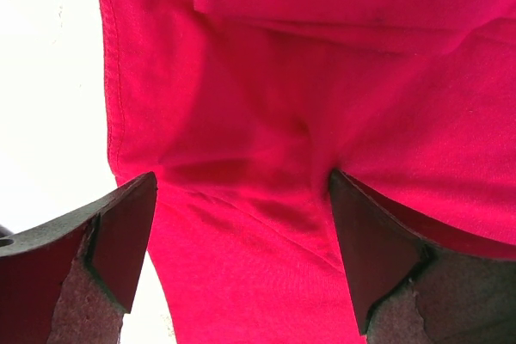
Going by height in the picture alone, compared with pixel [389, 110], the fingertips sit lower.
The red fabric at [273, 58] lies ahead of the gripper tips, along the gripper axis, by 31 mm.
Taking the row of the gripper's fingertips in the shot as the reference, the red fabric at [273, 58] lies above it.
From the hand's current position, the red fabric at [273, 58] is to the right.
